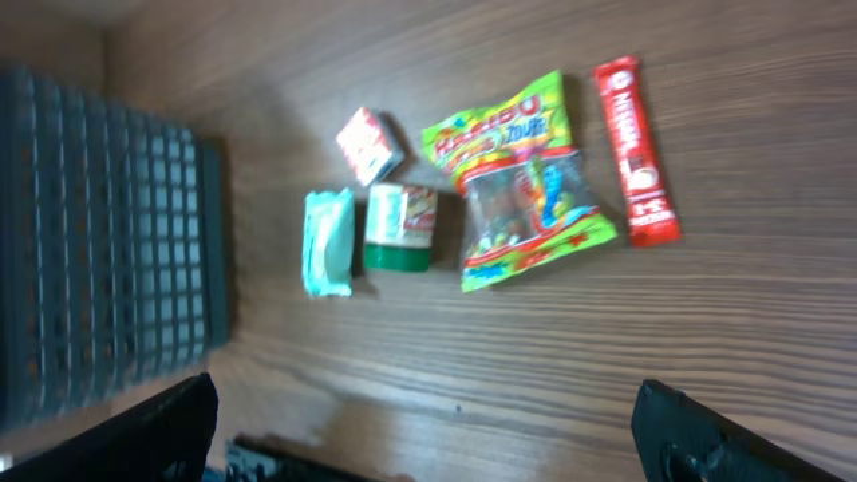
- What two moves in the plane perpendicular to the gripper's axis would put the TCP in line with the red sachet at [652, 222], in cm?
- It's 17.9 cm to the right and 5.9 cm down in the gripper's frame.
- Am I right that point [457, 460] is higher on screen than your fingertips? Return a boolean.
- False.
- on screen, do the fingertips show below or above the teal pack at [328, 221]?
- The fingertips appear below the teal pack at [328, 221] in the image.
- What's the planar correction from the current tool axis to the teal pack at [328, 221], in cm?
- The sideways and vertical offset from the gripper's axis to the teal pack at [328, 221] is 11.0 cm to the left and 11.3 cm down.
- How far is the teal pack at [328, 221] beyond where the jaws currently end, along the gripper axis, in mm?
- That'd be 380 mm.
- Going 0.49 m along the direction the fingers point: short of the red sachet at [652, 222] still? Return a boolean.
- false
